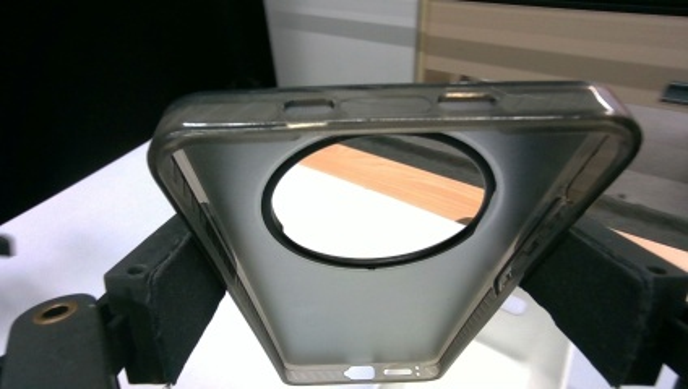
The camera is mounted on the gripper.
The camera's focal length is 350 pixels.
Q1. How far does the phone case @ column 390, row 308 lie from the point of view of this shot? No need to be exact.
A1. 10 centimeters

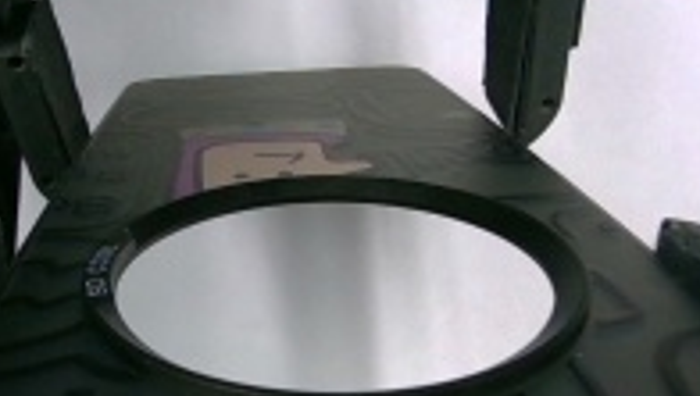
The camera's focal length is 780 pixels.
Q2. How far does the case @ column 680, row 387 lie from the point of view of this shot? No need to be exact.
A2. 7 centimeters

